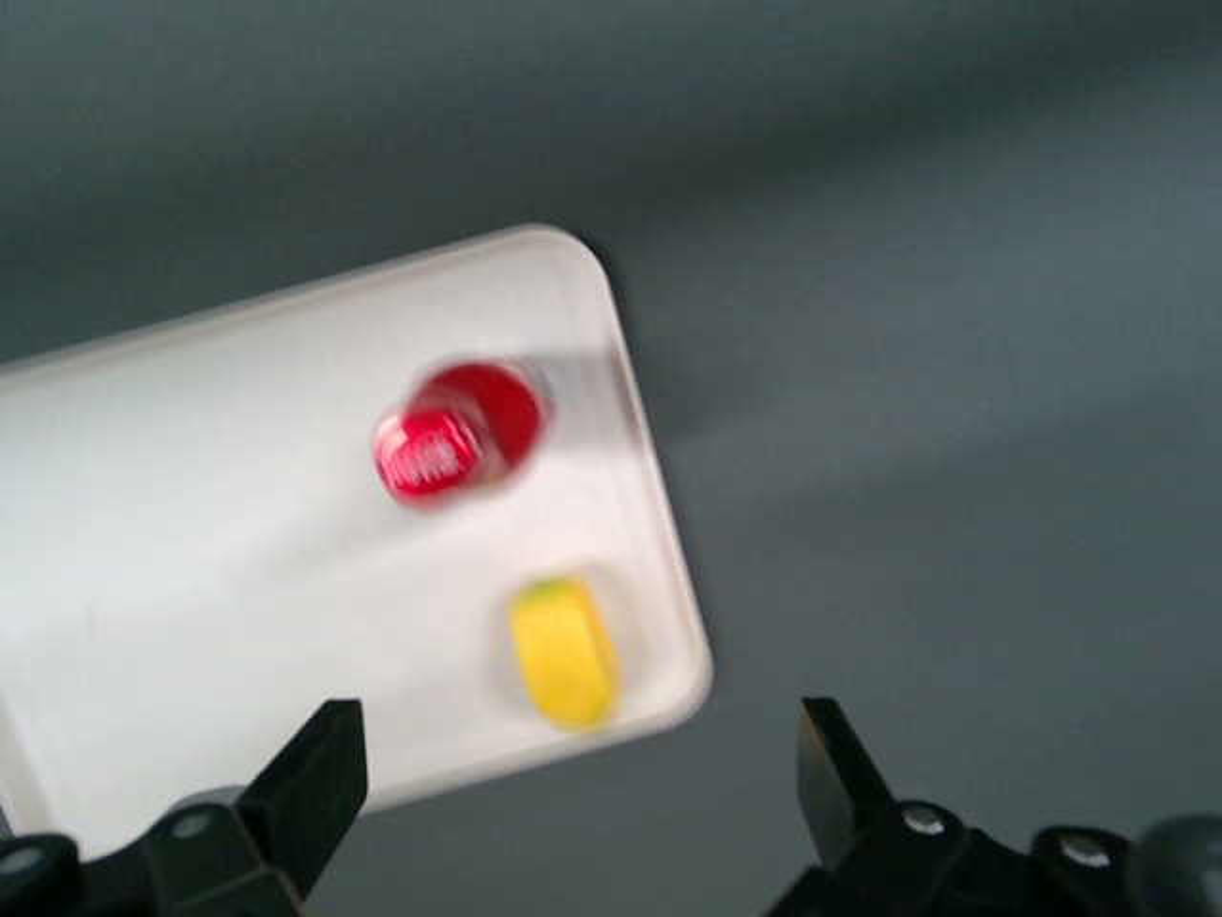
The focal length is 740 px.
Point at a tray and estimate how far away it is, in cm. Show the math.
Location: (214, 572)
Edge pixels: (239, 304), (376, 807)
Span in the image = √((376 − 239)² + (807 − 304)²) = 521 px
True span ≈ 27.5 cm
Depth = focal length × true span / span in the image = 740 × 27.5 / 521 = 39.1 cm
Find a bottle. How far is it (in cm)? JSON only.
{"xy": [472, 421], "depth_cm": 25.1}
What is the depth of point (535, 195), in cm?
36.1
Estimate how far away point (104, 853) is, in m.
0.397
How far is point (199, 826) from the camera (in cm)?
9.6
